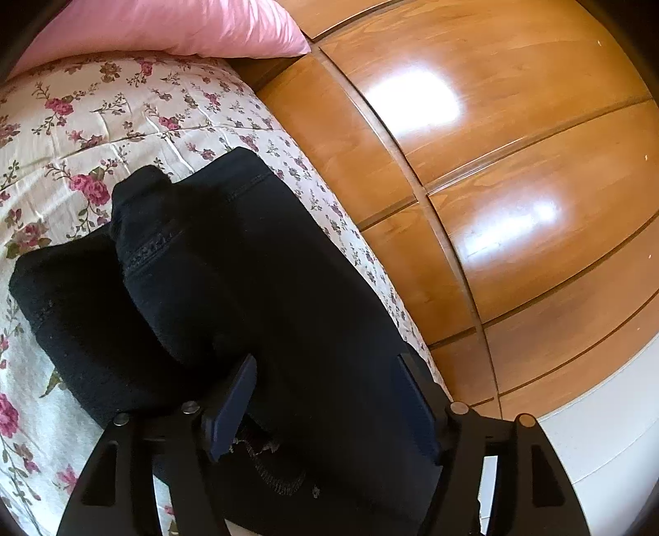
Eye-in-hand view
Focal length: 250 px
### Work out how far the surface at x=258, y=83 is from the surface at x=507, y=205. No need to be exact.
0.57 meters.

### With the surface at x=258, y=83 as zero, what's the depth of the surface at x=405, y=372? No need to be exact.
-0.28 meters.

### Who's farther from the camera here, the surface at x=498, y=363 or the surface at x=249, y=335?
The surface at x=498, y=363.

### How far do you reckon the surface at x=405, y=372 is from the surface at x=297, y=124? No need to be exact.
0.48 meters.

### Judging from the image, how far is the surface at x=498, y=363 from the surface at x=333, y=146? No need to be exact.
0.75 meters.

